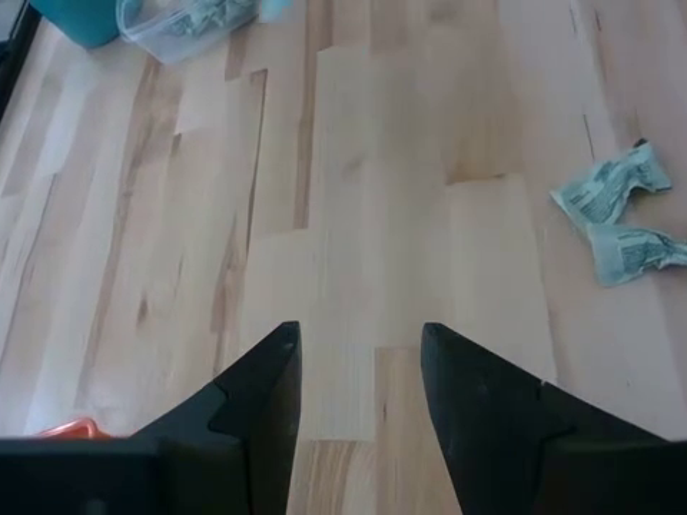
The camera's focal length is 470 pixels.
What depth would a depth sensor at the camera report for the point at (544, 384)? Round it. 0.08 m
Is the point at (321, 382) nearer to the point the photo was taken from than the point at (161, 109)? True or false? true
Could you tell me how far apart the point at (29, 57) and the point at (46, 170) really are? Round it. 0.21 m
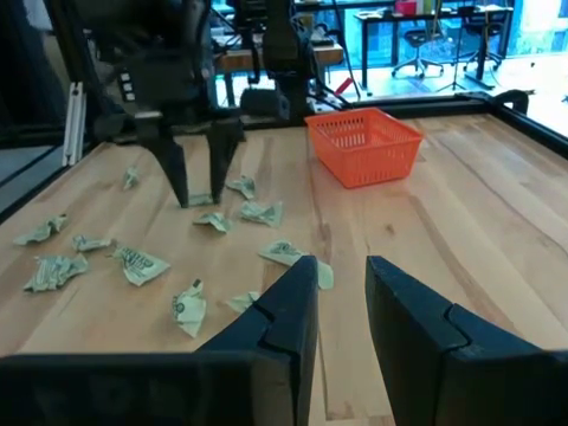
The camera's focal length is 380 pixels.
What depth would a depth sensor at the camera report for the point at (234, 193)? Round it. 0.50 m
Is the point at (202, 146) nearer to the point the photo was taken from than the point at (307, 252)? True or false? false
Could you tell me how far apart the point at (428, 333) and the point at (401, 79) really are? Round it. 4.06 m
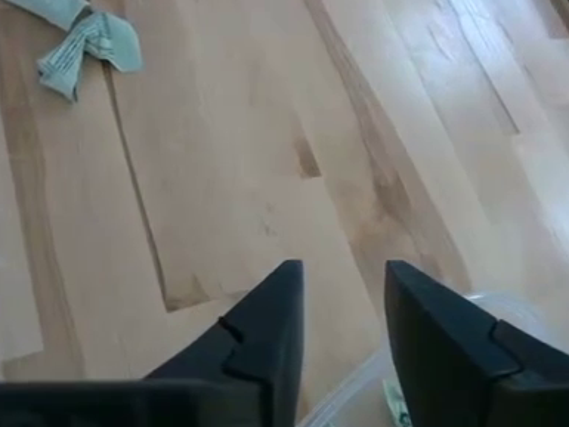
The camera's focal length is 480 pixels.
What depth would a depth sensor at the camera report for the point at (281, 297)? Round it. 0.09 m
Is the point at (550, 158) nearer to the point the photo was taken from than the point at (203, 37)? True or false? false
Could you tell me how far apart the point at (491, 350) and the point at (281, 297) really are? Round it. 0.04 m
